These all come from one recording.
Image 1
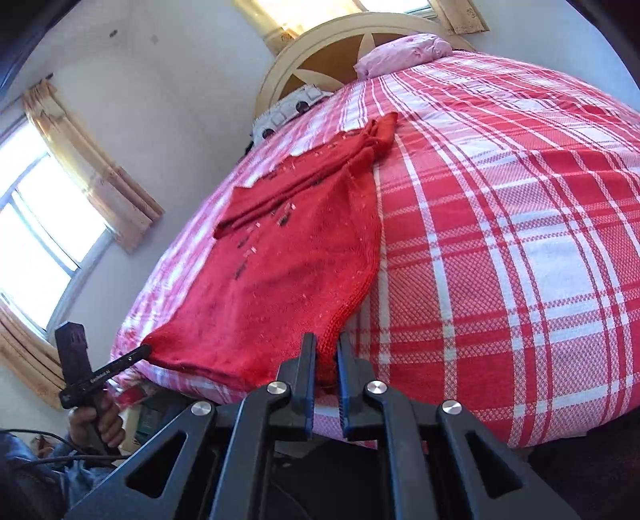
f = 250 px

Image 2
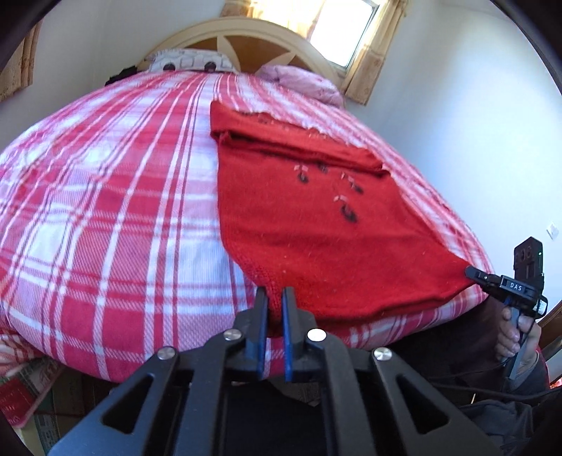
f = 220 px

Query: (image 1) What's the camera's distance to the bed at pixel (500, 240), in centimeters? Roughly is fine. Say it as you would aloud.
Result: thirteen centimetres
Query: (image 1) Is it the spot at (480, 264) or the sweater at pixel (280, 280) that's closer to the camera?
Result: the spot at (480, 264)
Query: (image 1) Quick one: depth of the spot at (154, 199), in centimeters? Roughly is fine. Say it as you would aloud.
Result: one hundred forty-nine centimetres
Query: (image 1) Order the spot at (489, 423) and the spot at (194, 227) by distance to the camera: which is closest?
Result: the spot at (489, 423)
